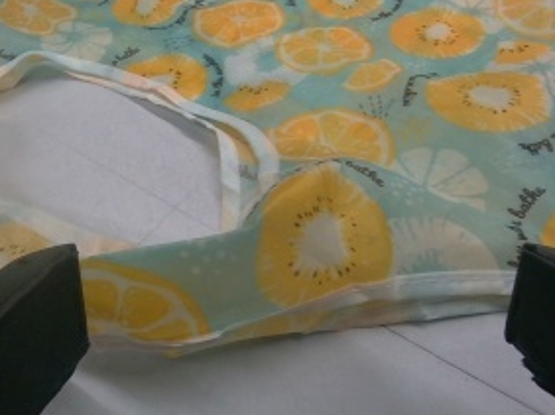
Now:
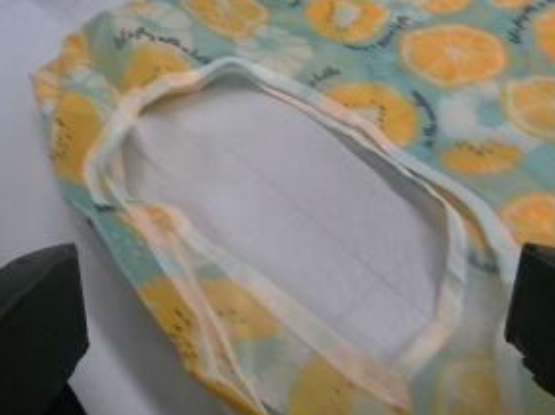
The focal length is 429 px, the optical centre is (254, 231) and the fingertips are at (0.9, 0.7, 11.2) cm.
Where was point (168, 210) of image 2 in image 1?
out of view
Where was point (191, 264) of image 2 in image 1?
out of view
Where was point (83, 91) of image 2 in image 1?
out of view
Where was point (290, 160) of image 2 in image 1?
[95, 129]
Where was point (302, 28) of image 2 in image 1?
[108, 21]
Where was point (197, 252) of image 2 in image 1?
out of view
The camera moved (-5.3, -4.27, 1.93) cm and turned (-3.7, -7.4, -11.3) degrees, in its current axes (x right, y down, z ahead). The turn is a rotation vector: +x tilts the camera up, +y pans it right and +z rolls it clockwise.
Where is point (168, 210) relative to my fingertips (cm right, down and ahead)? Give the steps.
Same point in image 1: out of view, so can't triangulate
Depth ≈ 16.1 cm
Right of the camera = (x - centre x) * depth / focal length = (168 - 254) * 16.1 / 429 = -3.2 cm
Down from the camera = (y - centre y) * depth / focal length = (210 - 231) * 16.1 / 429 = -0.8 cm
Offset = (right, down, depth) - fingertips = (-3.2, -0.8, 16.1) - (0.9, 0.7, 11.2) = (-4.1, -1.5, 4.9) cm
If I closed now, would that point be between the fingertips? no
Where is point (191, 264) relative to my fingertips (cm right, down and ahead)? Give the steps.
Same point in image 1: out of view, so can't triangulate
Depth ≈ 14.3 cm
Right of the camera = (x - centre x) * depth / focal length = (191 - 254) * 14.3 / 429 = -2.1 cm
Down from the camera = (y - centre y) * depth / focal length = (264 - 231) * 14.3 / 429 = 1.1 cm
Offset = (right, down, depth) - fingertips = (-2.1, 1.1, 14.3) - (0.9, 0.7, 11.2) = (-3.0, 0.4, 3.1) cm
If I closed now, would that point be between the fingertips? no
